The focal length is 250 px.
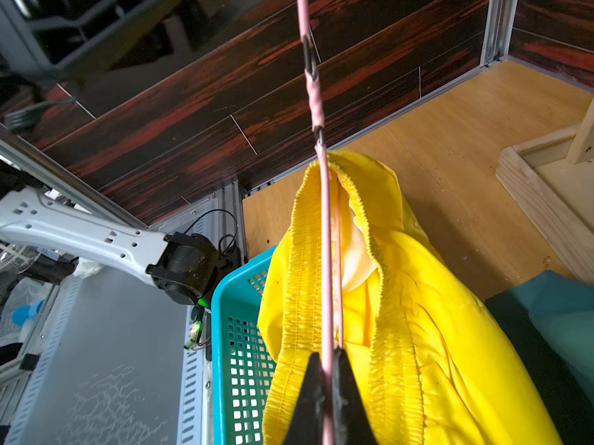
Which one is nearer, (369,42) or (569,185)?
(569,185)

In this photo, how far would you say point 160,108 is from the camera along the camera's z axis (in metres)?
0.556

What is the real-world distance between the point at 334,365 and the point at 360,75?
63.9cm

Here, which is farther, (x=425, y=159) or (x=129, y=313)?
(x=129, y=313)

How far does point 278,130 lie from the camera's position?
0.637 metres

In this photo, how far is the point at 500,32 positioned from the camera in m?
0.546

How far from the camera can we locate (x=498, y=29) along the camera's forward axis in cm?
54.2

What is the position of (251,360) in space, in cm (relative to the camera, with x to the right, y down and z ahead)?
(-5.8, 17.1, 34.3)

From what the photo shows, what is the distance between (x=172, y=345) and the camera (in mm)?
486

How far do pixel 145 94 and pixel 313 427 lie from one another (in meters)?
0.628

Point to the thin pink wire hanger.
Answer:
(324,232)

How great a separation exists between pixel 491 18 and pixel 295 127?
508 mm

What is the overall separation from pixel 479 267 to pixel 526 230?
3.40 inches

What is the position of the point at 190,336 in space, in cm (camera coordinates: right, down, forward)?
(-18.9, 19.3, 47.9)

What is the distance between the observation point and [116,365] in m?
0.514

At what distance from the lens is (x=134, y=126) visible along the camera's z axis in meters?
0.569

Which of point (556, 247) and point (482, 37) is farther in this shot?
point (482, 37)

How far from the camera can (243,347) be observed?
345mm
